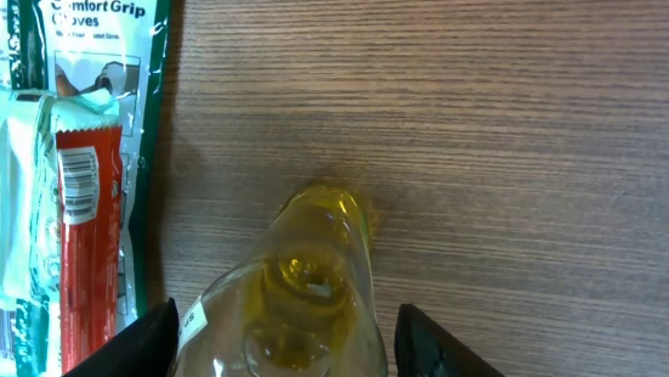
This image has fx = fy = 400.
Question: For someone behind the camera facing the same way, is the barcode located at (78, 162) on their left-hand side?
A) yes B) no
Answer: A

Question: Which side edge of the frame is the barcode located at (78, 162) farthest from: right or left?
A) right B) left
Answer: A

